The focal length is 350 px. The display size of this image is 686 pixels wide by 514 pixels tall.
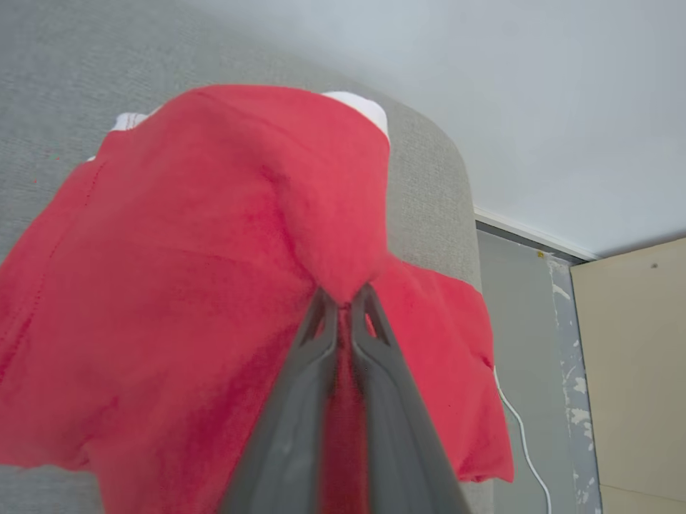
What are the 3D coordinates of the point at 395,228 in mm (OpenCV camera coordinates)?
(44, -23, 291)

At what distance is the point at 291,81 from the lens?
29.4cm

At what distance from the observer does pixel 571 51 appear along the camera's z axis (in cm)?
42.3

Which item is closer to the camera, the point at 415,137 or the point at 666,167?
the point at 415,137

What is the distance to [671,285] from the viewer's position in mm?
705

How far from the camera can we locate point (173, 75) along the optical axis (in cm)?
24.1

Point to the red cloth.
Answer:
(184, 250)

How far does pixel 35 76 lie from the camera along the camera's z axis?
19.9cm

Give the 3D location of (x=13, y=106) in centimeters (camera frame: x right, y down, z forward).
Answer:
(-17.3, -8.0, 18.9)

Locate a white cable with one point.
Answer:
(523, 437)

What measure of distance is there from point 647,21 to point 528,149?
8.55 inches

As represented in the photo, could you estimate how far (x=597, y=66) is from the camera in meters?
0.434

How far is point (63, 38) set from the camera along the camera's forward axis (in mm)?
215

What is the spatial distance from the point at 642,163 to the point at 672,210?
0.215m

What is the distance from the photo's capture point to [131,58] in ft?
0.758

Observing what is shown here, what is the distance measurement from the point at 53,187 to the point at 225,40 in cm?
16.8

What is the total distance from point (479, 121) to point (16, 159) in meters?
0.533

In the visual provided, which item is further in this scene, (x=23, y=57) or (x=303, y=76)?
(x=303, y=76)
